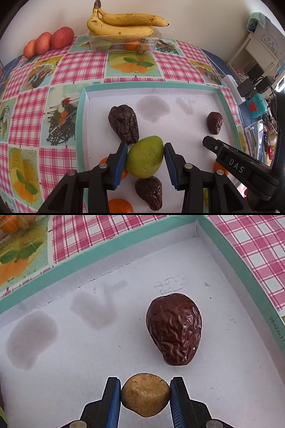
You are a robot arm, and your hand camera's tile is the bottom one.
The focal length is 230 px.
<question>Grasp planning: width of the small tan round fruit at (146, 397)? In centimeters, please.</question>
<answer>2.5 centimeters</answer>
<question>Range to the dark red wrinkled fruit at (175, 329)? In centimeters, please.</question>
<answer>12.8 centimeters</answer>
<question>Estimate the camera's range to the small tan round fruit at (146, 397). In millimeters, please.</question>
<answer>111 millimeters</answer>
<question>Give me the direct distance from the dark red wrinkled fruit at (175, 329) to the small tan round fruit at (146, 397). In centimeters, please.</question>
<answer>4.2 centimeters</answer>
